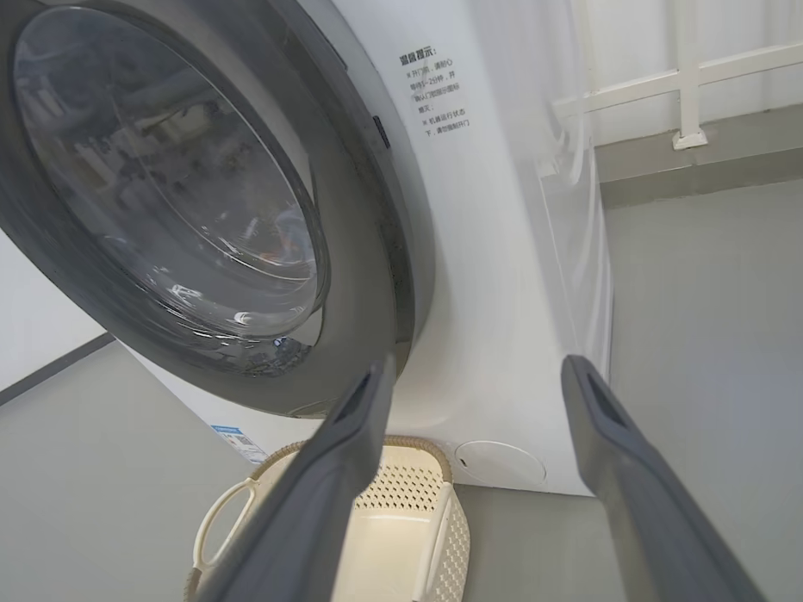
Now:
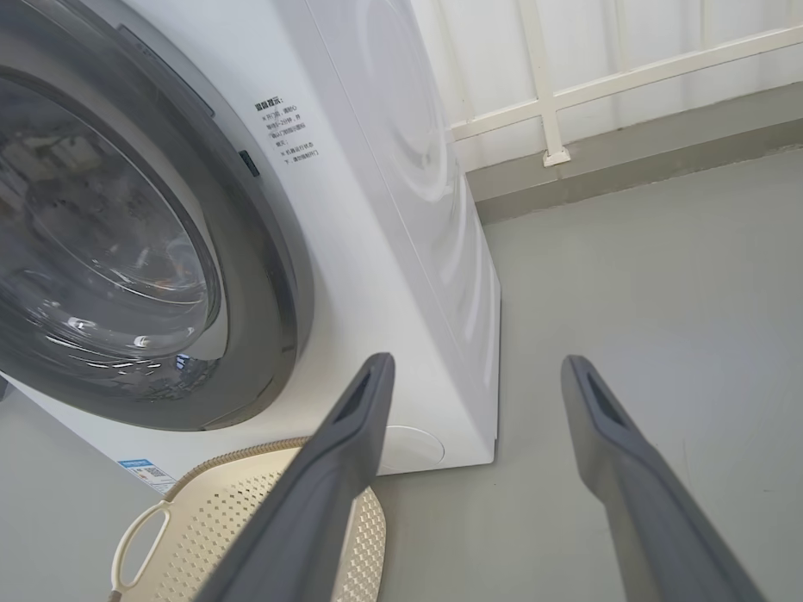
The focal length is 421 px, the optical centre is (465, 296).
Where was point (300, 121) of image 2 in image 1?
[453, 80]
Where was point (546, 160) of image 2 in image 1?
[678, 142]
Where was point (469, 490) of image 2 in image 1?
[571, 522]
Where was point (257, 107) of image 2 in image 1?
[402, 60]
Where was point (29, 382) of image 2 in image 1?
[137, 348]
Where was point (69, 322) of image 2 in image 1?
[174, 290]
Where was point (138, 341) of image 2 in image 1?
[238, 317]
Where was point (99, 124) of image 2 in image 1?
[218, 75]
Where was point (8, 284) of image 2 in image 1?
[120, 244]
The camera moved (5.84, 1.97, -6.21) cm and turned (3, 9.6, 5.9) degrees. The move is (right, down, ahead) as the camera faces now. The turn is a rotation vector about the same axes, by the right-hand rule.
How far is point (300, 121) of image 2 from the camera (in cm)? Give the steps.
In image 1: (453, 80)
Lens distortion: small
With the camera's turn undone = (453, 80) rotated by (-3, -9.6, -5.9) degrees = (361, 109)
Shift in x = 361 − 300 = 61 px
Pixels from centre = 361 − 465 = -104 px
Depth = (focal length × move right − pixels from centre × move ahead) / shift = (421 × 5.84 − (-104) × (-6.21)) / 61 = (2458.64 − 645.84) / 61 = 1812.8 / 61 = 29.7 cm
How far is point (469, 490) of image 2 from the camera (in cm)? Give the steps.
In image 1: (571, 522)
Lens distortion: small
With the camera's turn undone = (571, 522) rotated by (-3, -9.6, -5.9) degrees = (524, 535)
Shift in x = 524 − 469 = 55 px
Pixels from centre = 524 − 465 = 59 px
Depth = (focal length × move right − pixels from centre × move ahead) / shift = (421 × 5.84 − 59 × (-6.21)) / 55 = (2458.64 − (-366.39)) / 55 = 2825.03 / 55 = 51.4 cm
